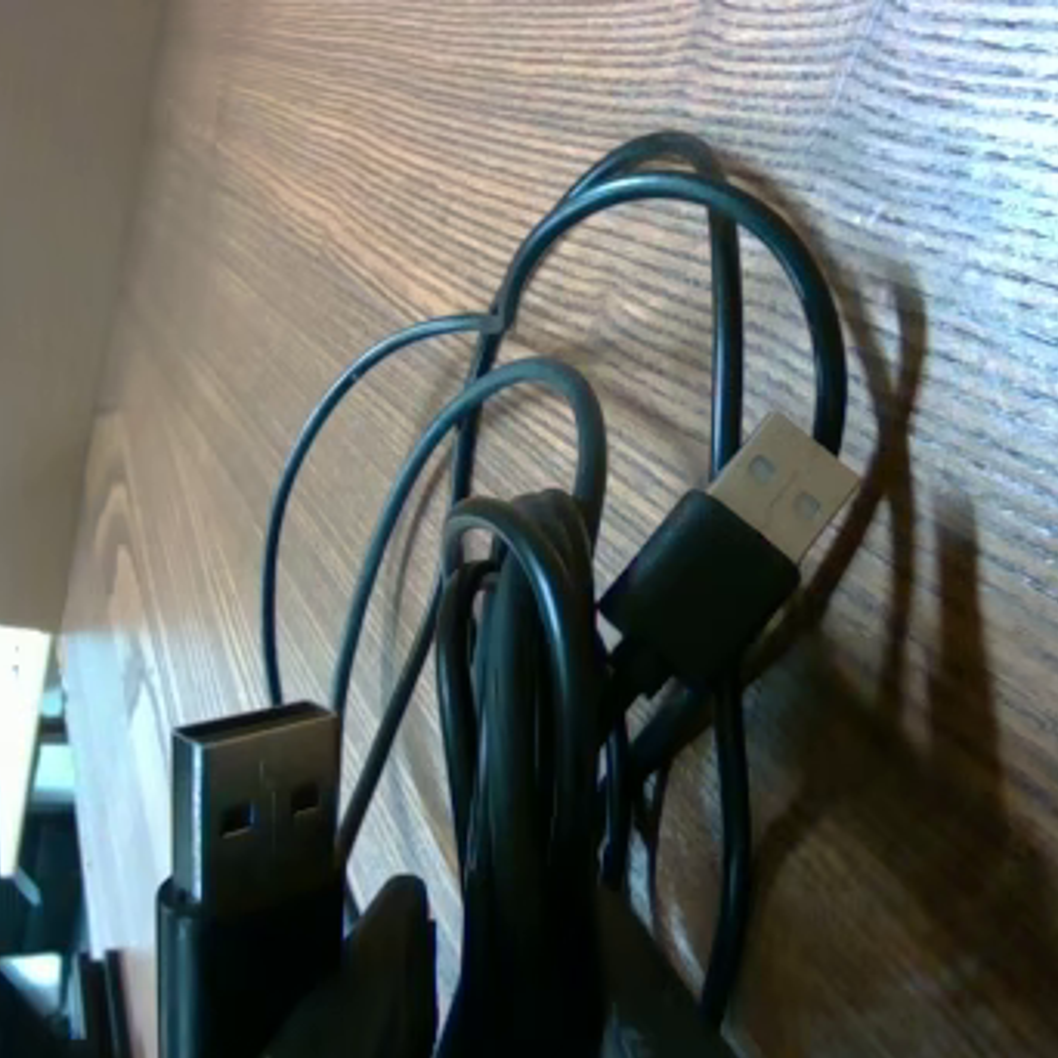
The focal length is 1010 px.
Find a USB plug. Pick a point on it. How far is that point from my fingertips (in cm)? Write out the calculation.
Where the fingertips would meet: at (501, 922), depth: about 9.5 cm
USB plug: at (703, 589), depth: about 10.2 cm
Forward = object depth - fingertip depth = 10.2 - 9.5 = 0.7 cm
Right of the fingertips: about 2.1 cm
Down from the fingertips: about -3.1 cm
Total distance = sqrt(forward^2 + right^2 + down^2) = sqrt(0.7^2 + 2.1^2 + (-3.1)^2) = 3.8 cm
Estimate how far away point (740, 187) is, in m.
0.142
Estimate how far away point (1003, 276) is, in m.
0.105
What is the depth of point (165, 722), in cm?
43.4
